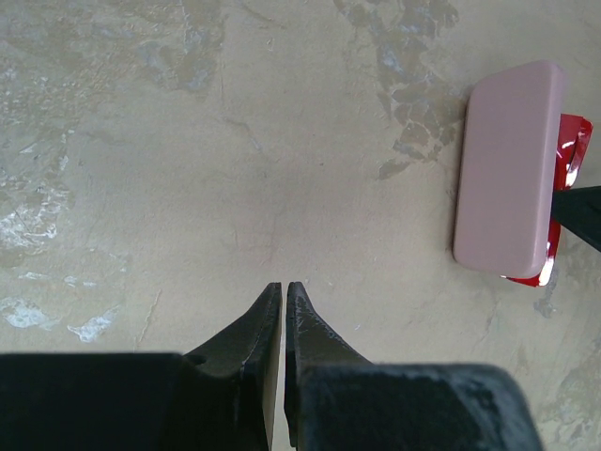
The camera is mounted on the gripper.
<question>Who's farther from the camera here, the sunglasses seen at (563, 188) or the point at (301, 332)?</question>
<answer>sunglasses seen at (563, 188)</answer>
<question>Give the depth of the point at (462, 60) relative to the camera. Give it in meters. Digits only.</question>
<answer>0.333</answer>
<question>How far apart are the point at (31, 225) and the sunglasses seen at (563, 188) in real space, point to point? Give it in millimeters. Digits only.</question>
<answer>378</answer>
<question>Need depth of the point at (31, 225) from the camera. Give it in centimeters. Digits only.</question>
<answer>21.3</answer>
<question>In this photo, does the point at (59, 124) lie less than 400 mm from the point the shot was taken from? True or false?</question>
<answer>True</answer>
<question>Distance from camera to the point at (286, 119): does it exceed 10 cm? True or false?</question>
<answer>True</answer>
